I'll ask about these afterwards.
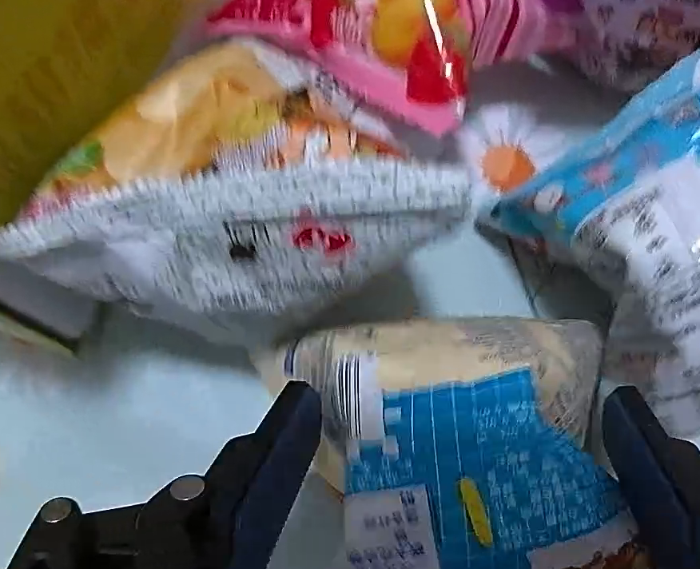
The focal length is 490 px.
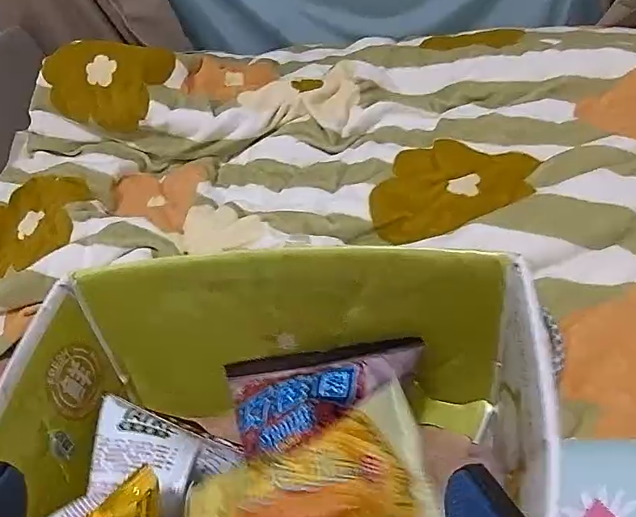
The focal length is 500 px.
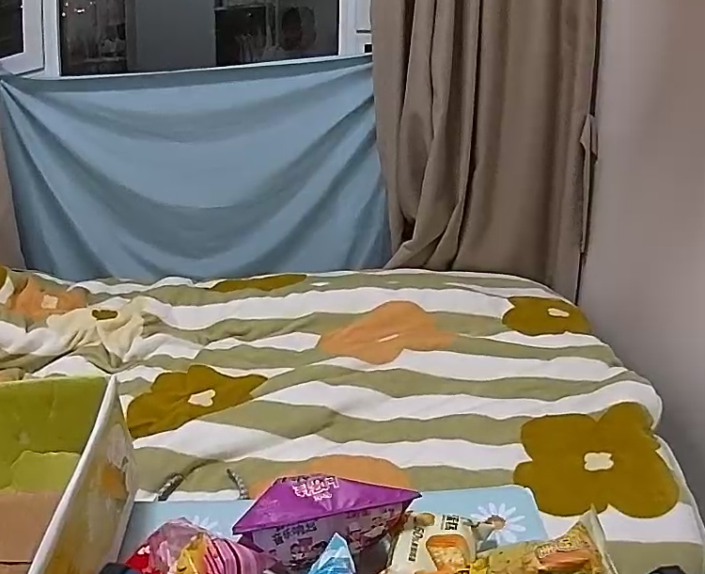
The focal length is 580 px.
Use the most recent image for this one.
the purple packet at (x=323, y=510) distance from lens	0.413m
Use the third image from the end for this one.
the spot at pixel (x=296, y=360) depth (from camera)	0.123m
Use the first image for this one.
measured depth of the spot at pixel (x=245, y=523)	0.075m
